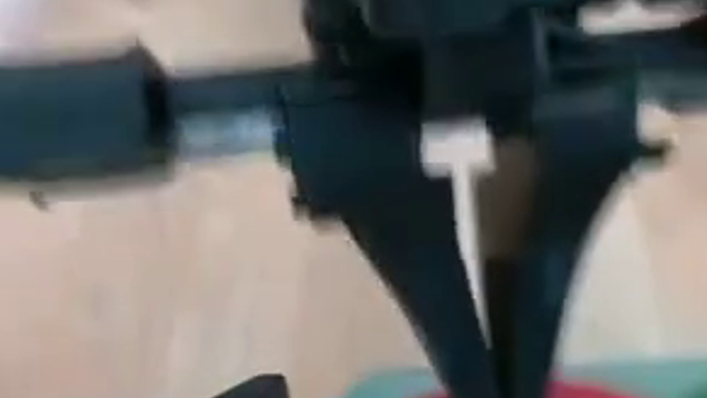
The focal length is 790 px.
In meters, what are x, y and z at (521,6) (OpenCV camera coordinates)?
(0.022, -0.025, 0.105)

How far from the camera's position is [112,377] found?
0.944 feet

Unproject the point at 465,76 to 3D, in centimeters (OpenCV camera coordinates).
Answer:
(2.0, -2.2, 14.5)

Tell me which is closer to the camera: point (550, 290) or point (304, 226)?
point (550, 290)

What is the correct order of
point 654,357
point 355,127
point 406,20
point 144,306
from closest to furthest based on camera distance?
point 406,20
point 355,127
point 654,357
point 144,306

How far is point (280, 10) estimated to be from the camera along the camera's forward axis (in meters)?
0.42

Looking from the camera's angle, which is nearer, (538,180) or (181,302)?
(538,180)

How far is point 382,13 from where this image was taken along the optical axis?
0.11 metres

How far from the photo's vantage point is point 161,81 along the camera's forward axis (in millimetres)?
146

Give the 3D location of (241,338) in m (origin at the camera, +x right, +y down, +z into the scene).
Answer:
(-0.039, 0.051, 0.294)

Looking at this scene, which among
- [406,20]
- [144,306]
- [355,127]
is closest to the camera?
[406,20]

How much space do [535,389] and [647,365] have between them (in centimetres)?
13.3

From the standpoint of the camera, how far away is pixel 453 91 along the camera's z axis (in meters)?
0.14

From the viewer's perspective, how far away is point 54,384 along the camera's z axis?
0.29 m

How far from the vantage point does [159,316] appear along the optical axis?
0.30 metres

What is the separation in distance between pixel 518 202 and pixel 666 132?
0.736ft

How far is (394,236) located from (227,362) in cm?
15.6

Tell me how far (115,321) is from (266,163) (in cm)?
9.1

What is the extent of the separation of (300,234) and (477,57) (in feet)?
0.62

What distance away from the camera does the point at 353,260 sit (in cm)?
31.4

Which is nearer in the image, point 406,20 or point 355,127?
point 406,20

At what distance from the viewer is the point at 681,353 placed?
0.905 feet
